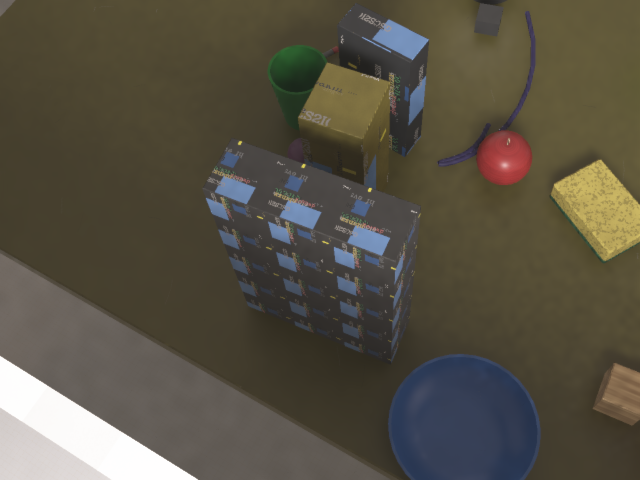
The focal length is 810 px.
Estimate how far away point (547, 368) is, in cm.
86.6
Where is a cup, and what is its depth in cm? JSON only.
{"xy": [295, 77], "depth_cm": 100.1}
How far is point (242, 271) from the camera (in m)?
0.819
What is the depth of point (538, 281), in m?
0.910
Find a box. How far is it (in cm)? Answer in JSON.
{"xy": [391, 62], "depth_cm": 84.6}
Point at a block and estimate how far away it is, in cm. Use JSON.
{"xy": [488, 19], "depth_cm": 104.5}
